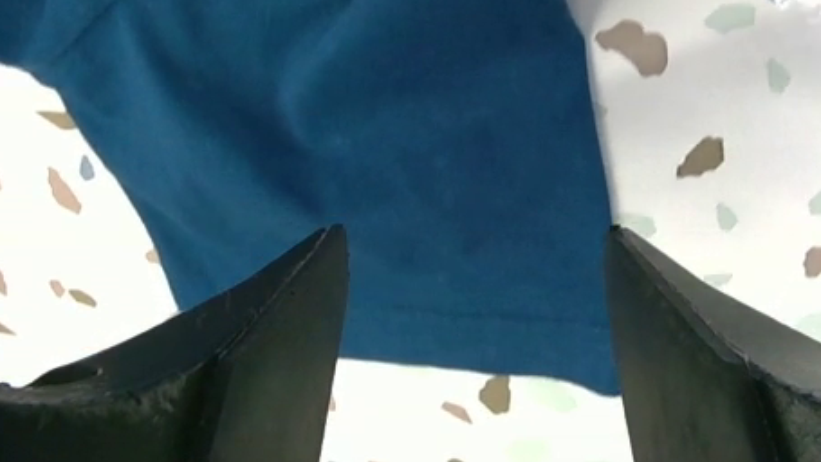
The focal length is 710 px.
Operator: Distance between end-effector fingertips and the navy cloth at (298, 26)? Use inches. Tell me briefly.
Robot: 3.6 inches in a straight line.
